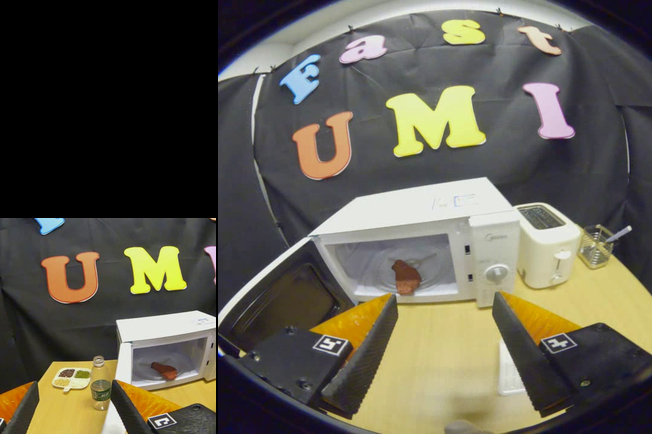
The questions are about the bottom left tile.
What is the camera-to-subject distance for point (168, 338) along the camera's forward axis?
41.6 cm

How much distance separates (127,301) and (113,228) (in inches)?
18.47

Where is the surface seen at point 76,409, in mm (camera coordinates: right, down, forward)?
(-84, 302, 433)

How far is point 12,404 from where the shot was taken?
0.286 feet

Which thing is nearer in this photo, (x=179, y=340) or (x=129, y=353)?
(x=129, y=353)

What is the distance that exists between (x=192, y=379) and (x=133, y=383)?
224mm

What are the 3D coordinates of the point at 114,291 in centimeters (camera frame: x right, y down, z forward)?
(3.4, -20.0, 79.5)

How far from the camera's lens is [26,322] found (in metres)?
0.77

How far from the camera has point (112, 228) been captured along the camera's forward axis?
72.1 centimetres

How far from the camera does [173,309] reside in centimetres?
83.6

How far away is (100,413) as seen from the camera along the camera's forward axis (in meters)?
0.42

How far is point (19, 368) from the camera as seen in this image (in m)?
0.78

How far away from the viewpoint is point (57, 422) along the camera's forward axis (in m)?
0.37

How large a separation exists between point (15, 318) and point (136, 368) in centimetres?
66.7

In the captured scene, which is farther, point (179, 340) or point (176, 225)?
point (176, 225)

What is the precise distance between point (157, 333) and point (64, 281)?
544mm

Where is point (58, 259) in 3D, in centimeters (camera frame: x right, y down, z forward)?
(-24.5, -39.0, 72.2)

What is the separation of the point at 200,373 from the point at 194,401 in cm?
12.4

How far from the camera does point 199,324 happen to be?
0.48 m

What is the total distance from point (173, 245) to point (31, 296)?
0.87 metres

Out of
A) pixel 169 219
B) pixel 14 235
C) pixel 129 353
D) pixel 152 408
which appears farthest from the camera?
pixel 169 219

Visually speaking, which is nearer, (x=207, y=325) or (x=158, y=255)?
(x=207, y=325)

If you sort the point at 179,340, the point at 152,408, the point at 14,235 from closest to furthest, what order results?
the point at 152,408 → the point at 179,340 → the point at 14,235
